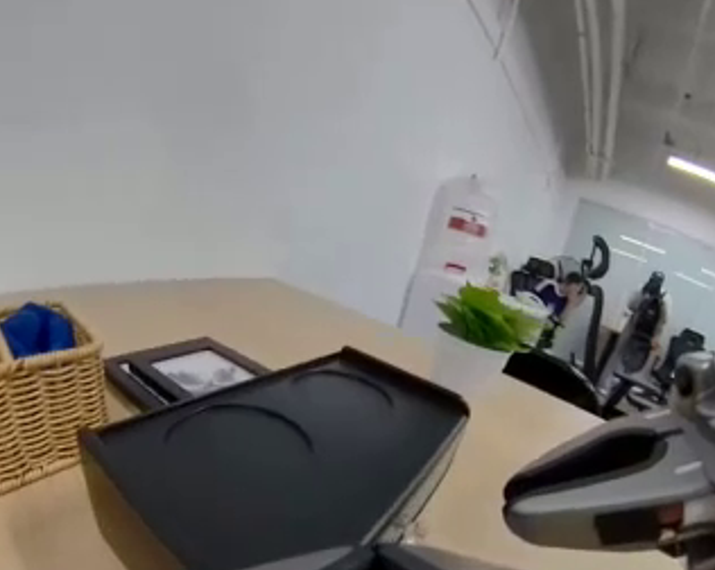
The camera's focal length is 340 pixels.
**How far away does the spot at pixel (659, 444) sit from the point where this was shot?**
124 millimeters

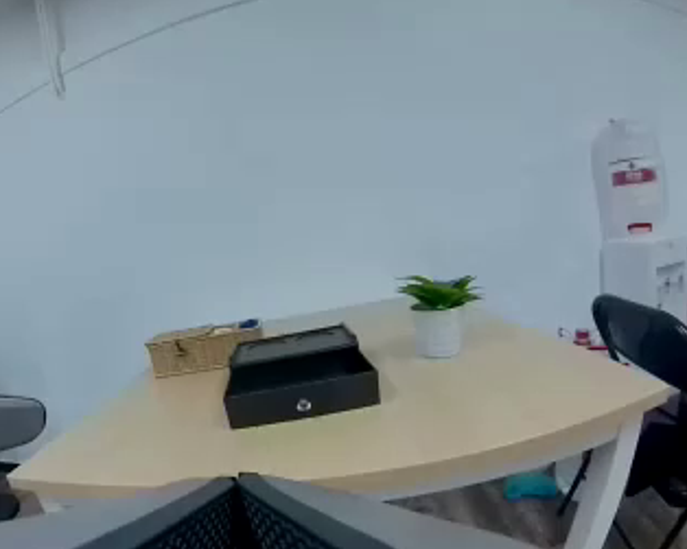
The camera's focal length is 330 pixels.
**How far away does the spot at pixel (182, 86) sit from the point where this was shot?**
1207 millimeters

